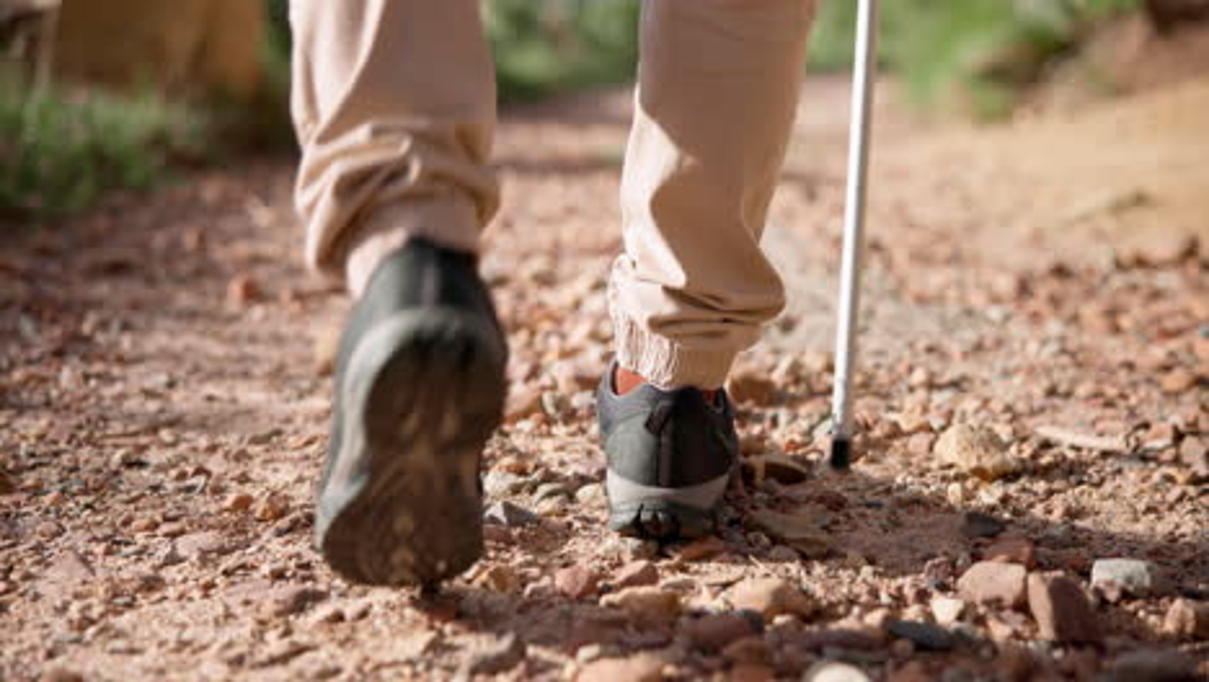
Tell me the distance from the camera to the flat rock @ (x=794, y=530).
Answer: 139.7 cm
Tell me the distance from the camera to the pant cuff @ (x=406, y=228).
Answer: 113.0 cm
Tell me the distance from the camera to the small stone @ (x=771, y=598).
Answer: 125.6 cm
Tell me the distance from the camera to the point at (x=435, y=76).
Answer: 114.1 cm
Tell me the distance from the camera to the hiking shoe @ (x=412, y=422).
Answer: 111.0 cm
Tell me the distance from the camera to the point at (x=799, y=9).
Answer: 130.2 cm
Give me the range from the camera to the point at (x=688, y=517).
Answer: 136.4 cm
